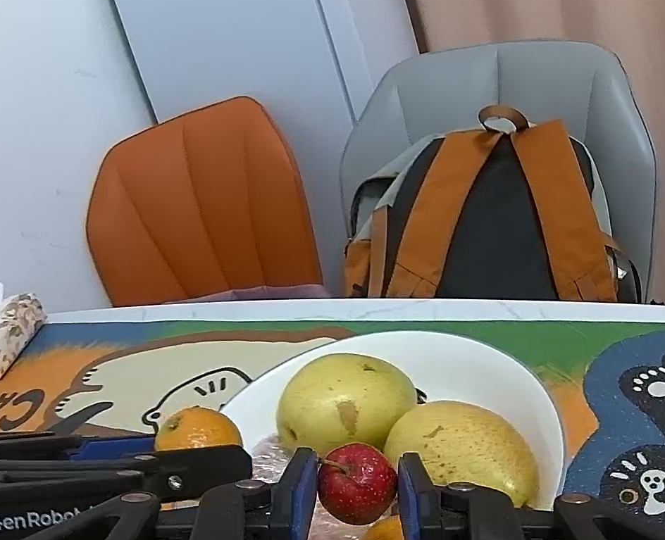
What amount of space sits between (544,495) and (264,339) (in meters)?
0.303

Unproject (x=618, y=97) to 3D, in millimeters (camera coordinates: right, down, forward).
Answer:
(363, -235, 583)

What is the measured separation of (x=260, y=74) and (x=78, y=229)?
0.500 meters

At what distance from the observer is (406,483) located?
0.112 meters

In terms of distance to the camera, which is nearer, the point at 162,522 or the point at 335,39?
the point at 162,522

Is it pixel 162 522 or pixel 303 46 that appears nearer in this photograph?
pixel 162 522

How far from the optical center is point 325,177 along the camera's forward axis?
110.0cm

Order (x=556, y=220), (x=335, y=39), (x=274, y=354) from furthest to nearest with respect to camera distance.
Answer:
(x=335, y=39), (x=556, y=220), (x=274, y=354)

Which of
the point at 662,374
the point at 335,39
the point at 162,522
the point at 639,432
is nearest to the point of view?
the point at 162,522

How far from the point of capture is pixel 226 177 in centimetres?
105.7

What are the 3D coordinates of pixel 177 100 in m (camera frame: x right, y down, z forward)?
(-0.357, -0.398, 1.139)

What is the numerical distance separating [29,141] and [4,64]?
6.99 inches

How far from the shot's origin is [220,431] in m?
0.201

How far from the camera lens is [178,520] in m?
0.089

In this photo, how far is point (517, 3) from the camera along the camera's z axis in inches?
46.50

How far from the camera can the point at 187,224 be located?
3.605 feet

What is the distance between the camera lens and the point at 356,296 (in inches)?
28.00

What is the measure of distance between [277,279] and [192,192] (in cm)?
26.2

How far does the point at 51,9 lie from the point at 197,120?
449mm

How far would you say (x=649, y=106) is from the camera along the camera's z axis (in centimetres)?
114.0

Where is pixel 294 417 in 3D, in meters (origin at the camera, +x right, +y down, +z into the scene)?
(-0.021, 0.078, 0.270)

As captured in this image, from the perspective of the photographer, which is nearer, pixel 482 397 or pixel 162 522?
pixel 162 522

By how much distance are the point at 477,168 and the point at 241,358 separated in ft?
1.306
